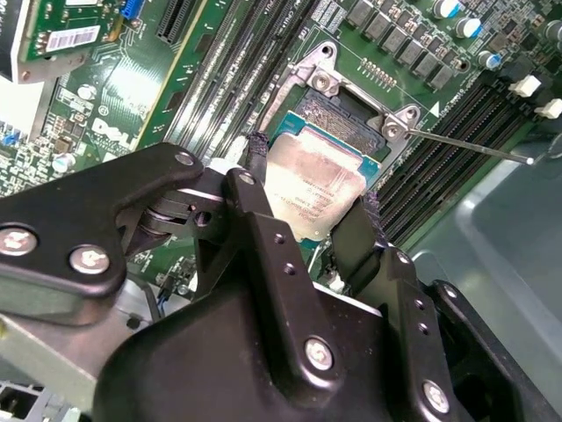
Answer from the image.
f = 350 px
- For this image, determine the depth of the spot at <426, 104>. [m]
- Around 0.182 m.
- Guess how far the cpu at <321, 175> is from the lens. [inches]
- It's roughly 5.6 in from the lens.
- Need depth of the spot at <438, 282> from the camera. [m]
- Its depth is about 0.118 m.
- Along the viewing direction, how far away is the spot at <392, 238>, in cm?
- 22.4 cm from the camera.
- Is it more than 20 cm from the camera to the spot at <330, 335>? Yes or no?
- no
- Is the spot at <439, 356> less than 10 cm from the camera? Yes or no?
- yes
